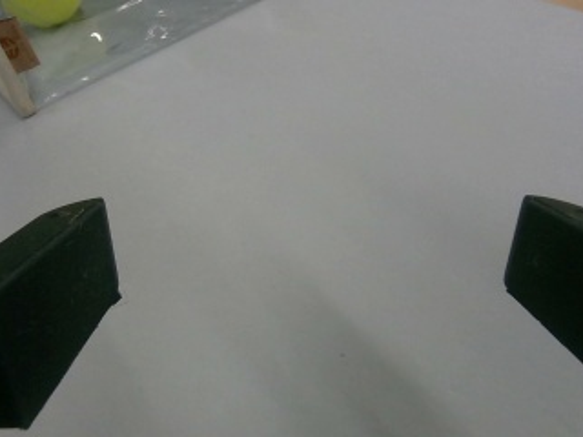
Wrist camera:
**The spot at pixel x=164, y=230 is how far from the camera? Spell it out.**
Eight inches.

**Out of the spot at pixel x=374, y=102 and the spot at pixel x=90, y=22, which one is the farther away?**
The spot at pixel x=90, y=22.

**What is the true 3D distance from the spot at pixel x=328, y=20 to the spot at pixel x=374, y=102? Spell it out.**
Four inches.

**So how far is the spot at pixel x=90, y=22 from the spot at pixel x=552, y=133? Spell it out.**
Fifteen inches.

**Is the spot at pixel x=474, y=124 less than 16 inches away from where the picture was taken?**
Yes.

**Which has the larger distance to the camera, the spot at pixel x=343, y=206 or the spot at pixel x=328, y=20?**
The spot at pixel x=328, y=20.

